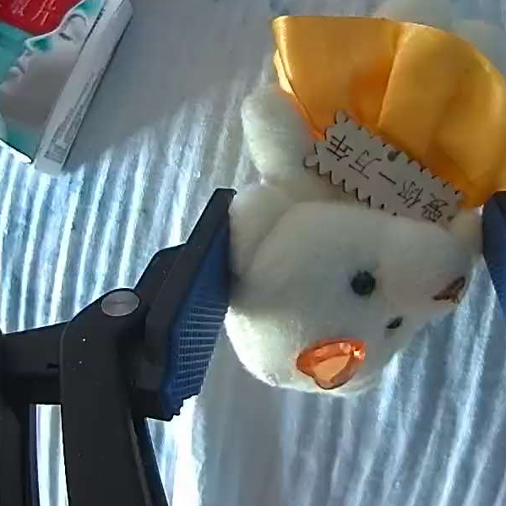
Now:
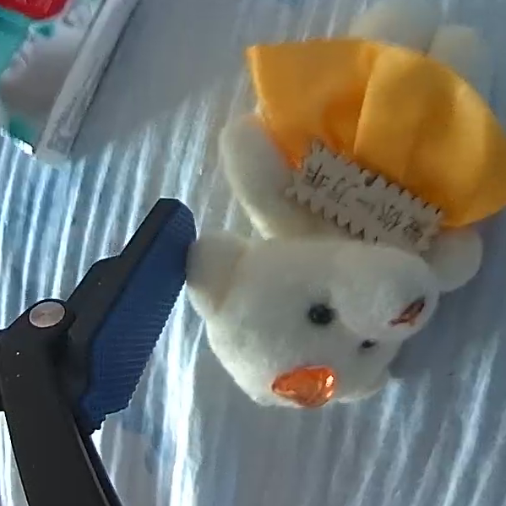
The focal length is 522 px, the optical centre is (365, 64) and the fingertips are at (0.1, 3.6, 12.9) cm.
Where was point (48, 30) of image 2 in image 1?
[45, 44]
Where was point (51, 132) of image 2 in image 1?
[48, 142]
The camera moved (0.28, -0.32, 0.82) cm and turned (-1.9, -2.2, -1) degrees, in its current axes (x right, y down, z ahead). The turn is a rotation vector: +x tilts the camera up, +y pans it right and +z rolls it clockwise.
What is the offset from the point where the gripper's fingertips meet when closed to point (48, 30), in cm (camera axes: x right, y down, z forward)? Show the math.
Match in image 1: (45, 44)
Lens distortion: noticeable, but triangulation still works here
Corrected for the turn = (45, 44) rotated by (1.9, 2.2, 1) degrees = (72, 22)
Shift in x = 72 - 48 = 24 px
Pixels from centre = 72 - 365 = -293 px
Depth = (focal length · move right - pixels from centre · move ahead) / shift = (522 · 0.28 - (-293) · 0.82) / 24 = (146.16 - (-240.26)) / 24 = 386.42 / 24 = 16.1 cm
Right of the camera ≈ -11.3 cm
Down from the camera ≈ -1.2 cm
Offset = (right, down, depth) - fingertips = (-11.3, -1.2, 16.1) - (0.1, 3.6, 12.9) = (-11.4, -4.8, 3.2) cm
Would closing now pinch that exact spot? no
